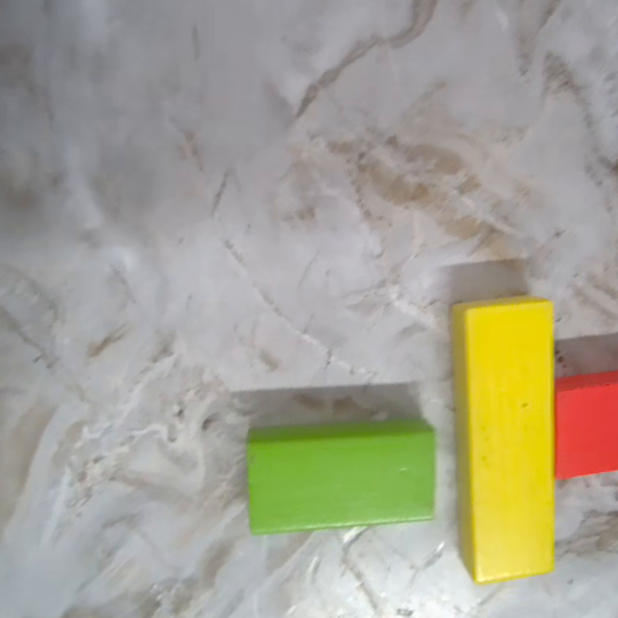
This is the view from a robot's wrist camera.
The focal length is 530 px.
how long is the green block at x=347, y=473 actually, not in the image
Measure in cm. About 5.9 centimetres.
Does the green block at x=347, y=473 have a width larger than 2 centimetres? Yes.
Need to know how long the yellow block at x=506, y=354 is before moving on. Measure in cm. About 9.0 centimetres.
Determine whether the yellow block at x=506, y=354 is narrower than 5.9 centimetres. Yes.
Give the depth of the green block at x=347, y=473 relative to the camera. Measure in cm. About 16.9 centimetres.
